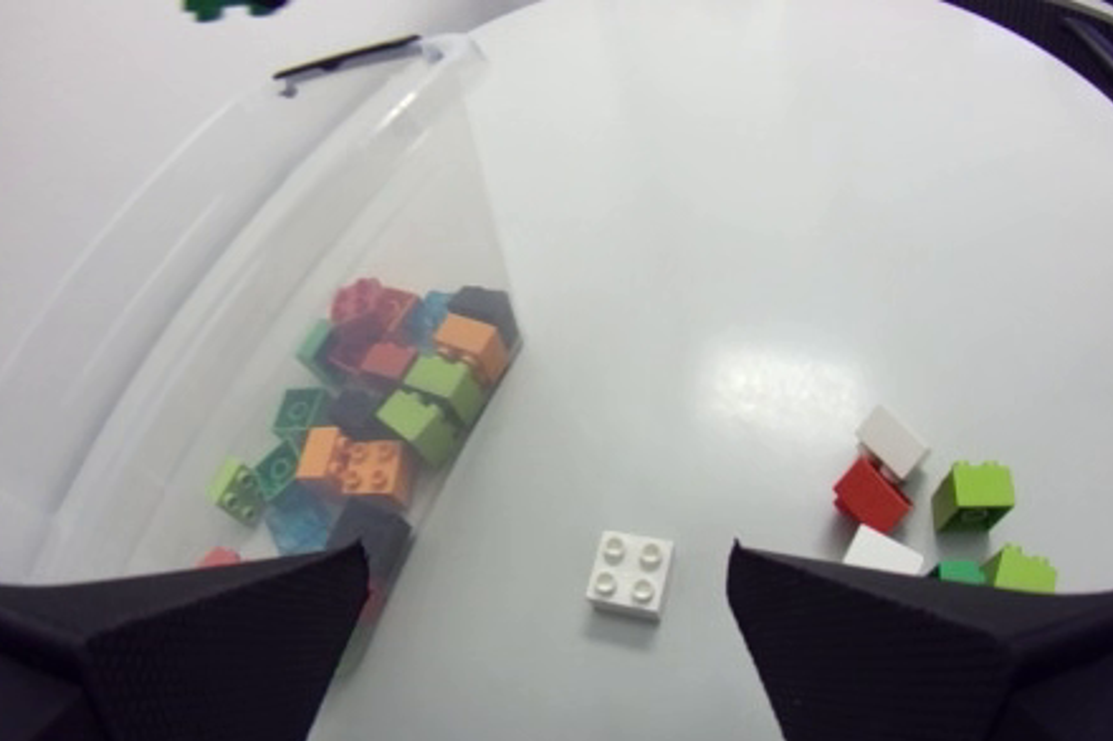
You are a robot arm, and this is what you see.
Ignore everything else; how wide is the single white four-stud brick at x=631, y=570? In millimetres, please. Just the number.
31
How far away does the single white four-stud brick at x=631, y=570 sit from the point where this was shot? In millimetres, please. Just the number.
233
